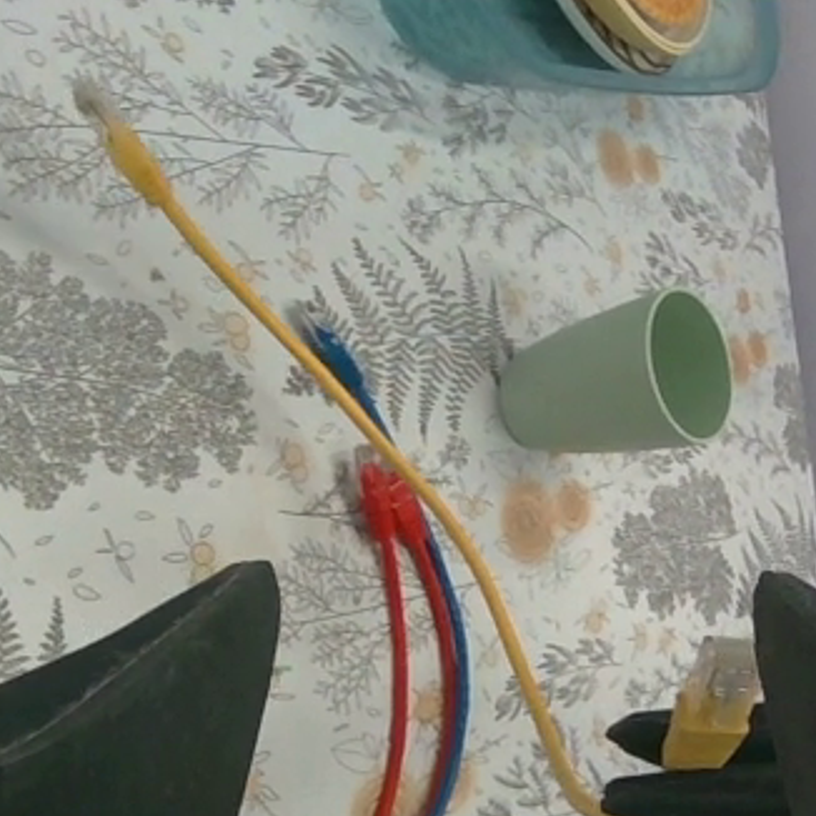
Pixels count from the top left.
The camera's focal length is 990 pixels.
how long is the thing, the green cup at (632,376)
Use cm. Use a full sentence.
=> The estimated length of the green cup at (632,376) is 11.8 centimetres.
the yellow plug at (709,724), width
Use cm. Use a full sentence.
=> The yellow plug at (709,724) measures 1.4 centimetres across.
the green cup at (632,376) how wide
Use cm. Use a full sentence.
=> A gripper closing on the green cup at (632,376) needs an opening of about 6.8 centimetres.
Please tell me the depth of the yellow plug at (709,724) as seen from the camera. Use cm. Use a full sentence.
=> The yellow plug at (709,724) sits 19.1 centimetres from the camera.
